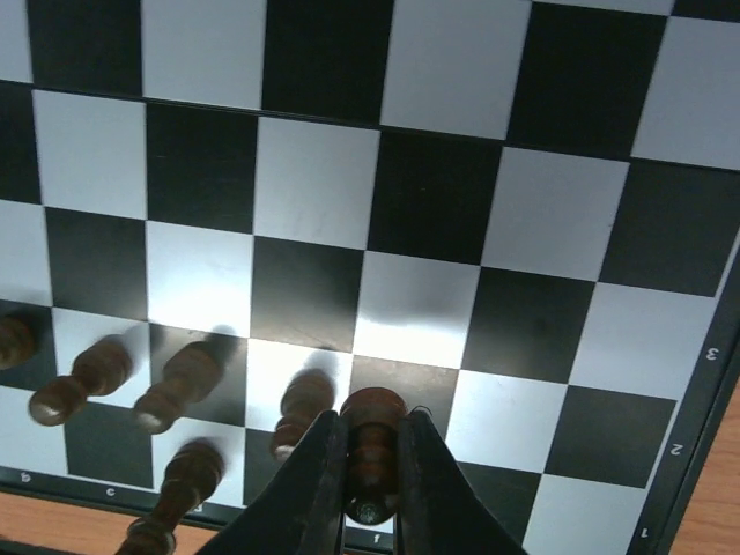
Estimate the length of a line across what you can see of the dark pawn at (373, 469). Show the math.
Actual span ≈ 2.7 cm
Edge pixels: (373, 387), (373, 524)
Span in the image = 524 - 387 = 137 px
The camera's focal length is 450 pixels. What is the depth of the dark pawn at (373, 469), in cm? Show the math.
Distance = focal length * actual span / span in the image = 450 * 2.7 / 137 = 8.9 cm
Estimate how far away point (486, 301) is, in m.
0.13
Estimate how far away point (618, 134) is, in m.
0.11
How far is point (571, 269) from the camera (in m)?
0.12
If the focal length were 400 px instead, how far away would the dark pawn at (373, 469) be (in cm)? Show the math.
Distance = focal length * actual span / span in the image = 400 * 2.7 / 137 = 7.9 cm
